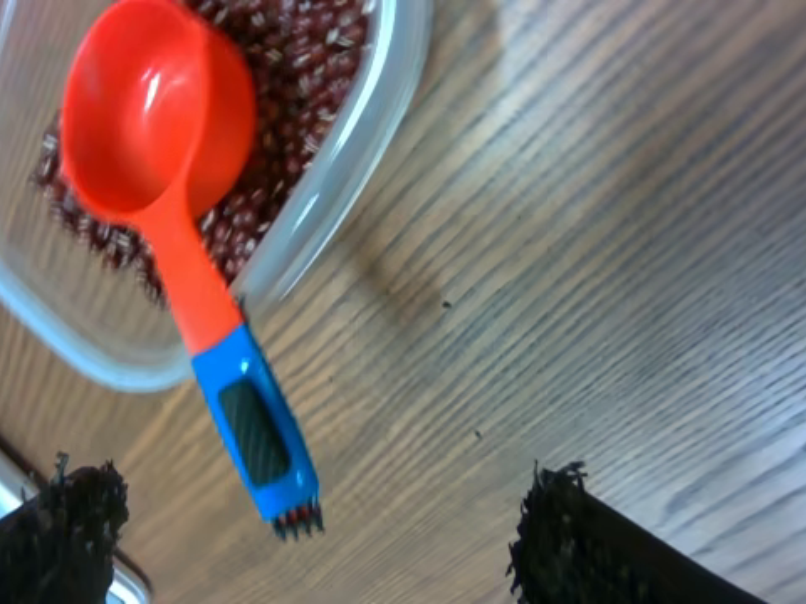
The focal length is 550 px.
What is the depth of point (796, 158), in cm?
15.2
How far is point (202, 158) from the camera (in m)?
0.149
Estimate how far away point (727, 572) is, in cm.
19.5
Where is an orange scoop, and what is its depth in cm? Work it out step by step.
Pixel: (158, 109)
Edge pixels: (64, 170), (233, 181)
Size in pixels = sqrt((233 - 64)^2 + (181 - 170)^2) = 169 px
Physical size ≈ 5.2 cm
Depth = focal length * physical size / size in pixels = 550 * 5.2 / 169 = 16.9 cm
